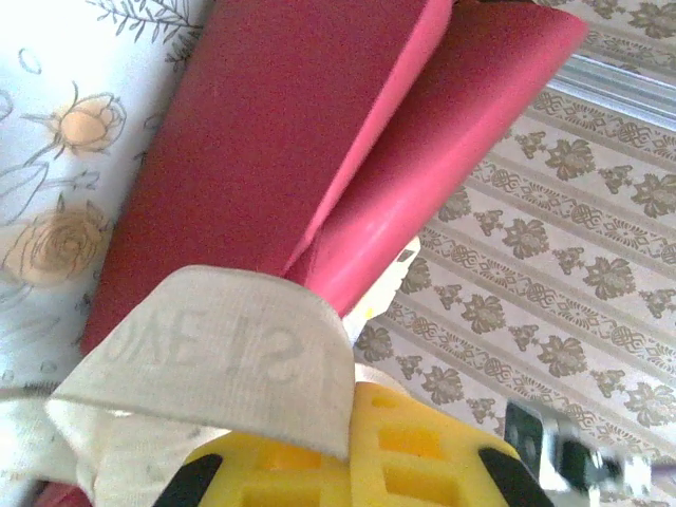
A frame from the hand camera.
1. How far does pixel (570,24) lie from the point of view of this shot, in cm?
13.8cm.
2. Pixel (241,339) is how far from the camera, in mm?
70mm.
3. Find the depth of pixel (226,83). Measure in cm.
11.4cm.
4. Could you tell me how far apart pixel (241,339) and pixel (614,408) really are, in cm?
73.6cm.
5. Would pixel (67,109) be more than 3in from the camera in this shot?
Yes.
